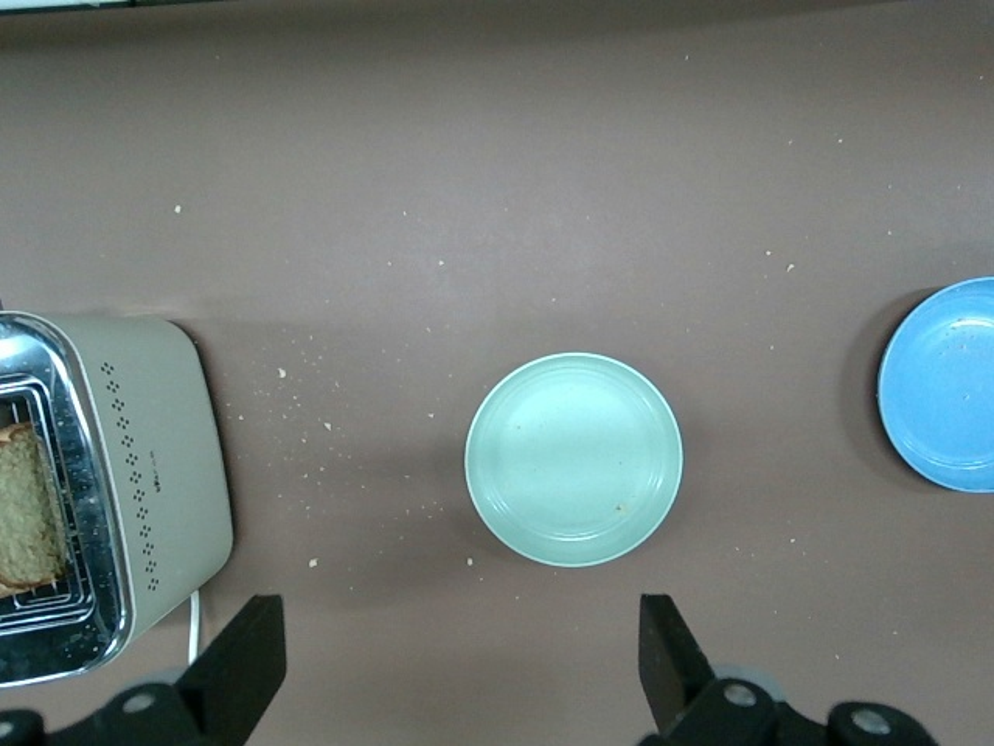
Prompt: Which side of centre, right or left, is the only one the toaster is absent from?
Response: right

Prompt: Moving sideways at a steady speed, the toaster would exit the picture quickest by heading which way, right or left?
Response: left

